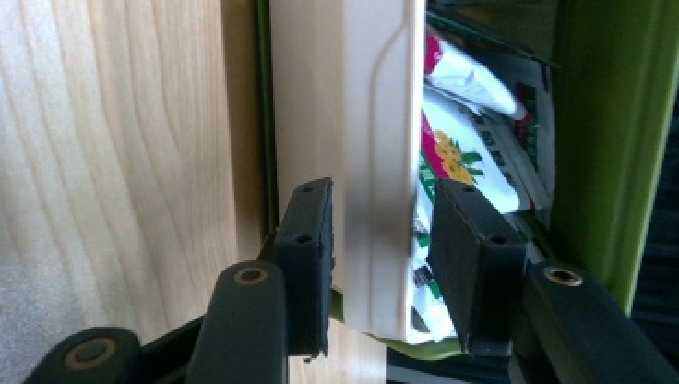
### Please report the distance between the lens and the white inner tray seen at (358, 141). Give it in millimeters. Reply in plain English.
Depth: 95 millimeters.

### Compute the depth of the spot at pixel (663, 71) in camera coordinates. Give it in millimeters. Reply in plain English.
Looks like 116 millimeters.

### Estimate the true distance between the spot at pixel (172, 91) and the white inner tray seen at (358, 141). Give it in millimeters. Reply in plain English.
Roughly 51 millimeters in a straight line.

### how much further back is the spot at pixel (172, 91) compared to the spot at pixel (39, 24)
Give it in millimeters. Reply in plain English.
Estimated 33 millimeters.

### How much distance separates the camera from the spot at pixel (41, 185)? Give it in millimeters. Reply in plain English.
Maybe 74 millimeters.

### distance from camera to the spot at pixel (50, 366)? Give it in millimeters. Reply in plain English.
Approximately 51 millimeters.

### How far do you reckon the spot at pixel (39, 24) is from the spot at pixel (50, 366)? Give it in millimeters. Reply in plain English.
They're about 58 millimeters apart.

